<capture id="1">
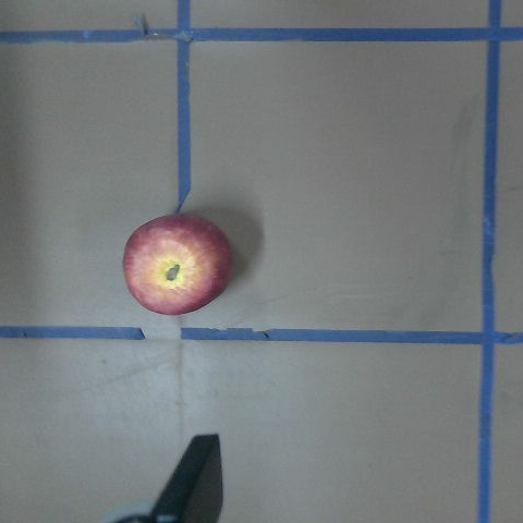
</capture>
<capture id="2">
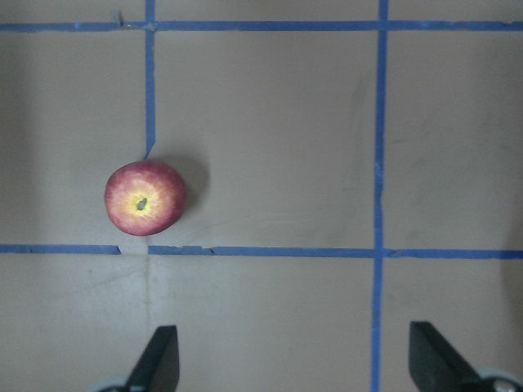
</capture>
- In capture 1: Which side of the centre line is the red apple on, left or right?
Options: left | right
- left
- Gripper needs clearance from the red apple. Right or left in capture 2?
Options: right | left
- right
